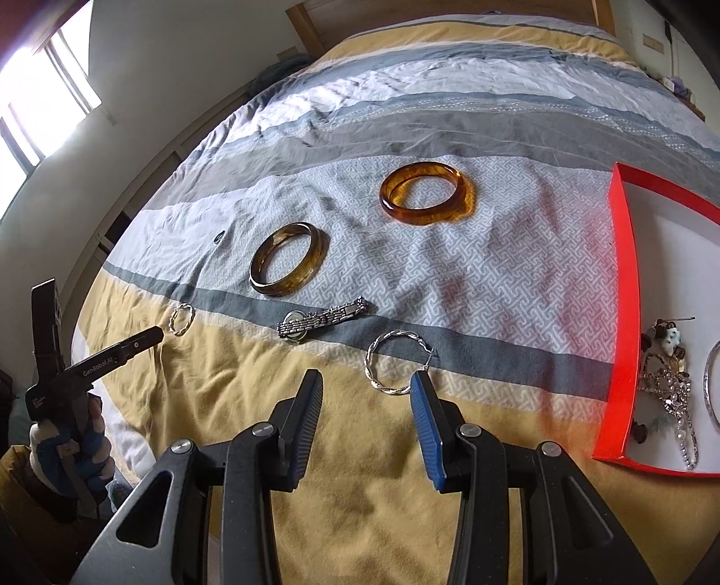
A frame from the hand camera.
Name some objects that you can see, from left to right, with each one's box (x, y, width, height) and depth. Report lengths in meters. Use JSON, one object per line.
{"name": "amber bangle", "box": [249, 222, 77, 74], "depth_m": 0.219}
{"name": "amber bangle", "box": [380, 162, 86, 63], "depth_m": 0.235}

